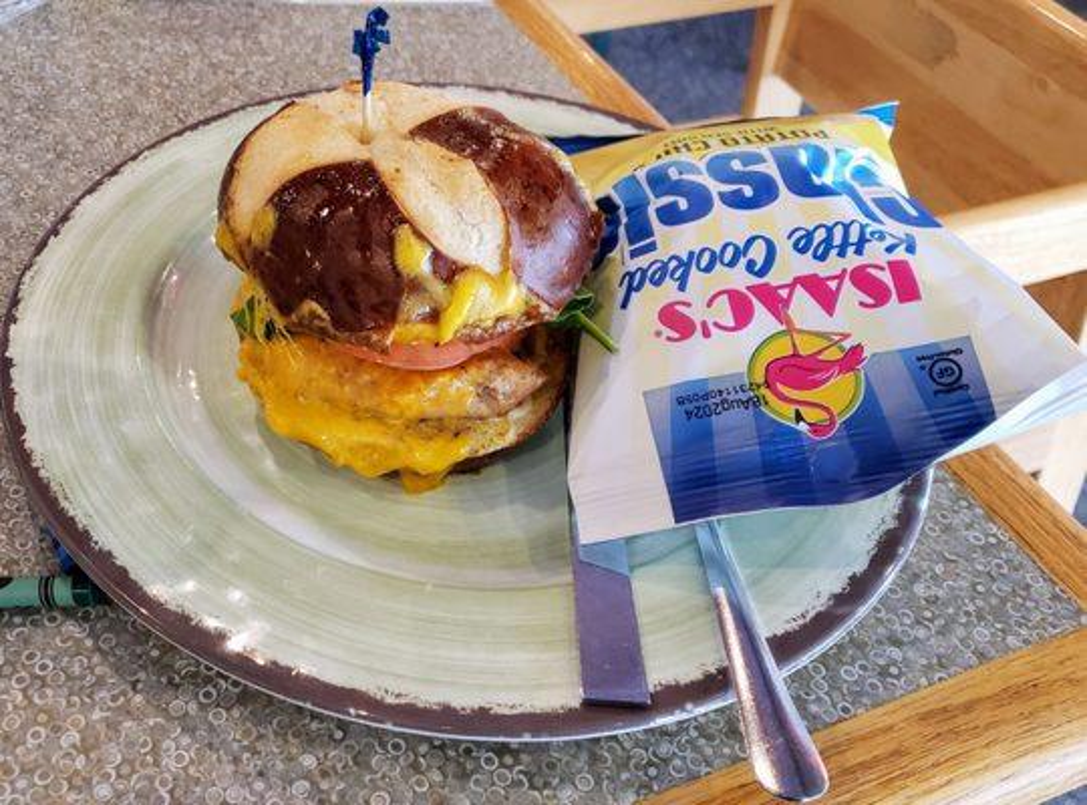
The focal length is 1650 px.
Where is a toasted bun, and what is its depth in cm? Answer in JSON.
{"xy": [389, 184], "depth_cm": 44.9}
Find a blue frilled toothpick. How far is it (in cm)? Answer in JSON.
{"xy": [367, 59], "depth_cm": 45.9}
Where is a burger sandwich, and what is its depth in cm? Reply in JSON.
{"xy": [401, 276], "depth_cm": 44.6}
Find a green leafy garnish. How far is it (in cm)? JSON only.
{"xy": [582, 318], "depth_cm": 49.0}
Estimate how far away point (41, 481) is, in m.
0.44
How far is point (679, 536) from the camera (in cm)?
46.2
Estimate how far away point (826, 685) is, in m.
0.45
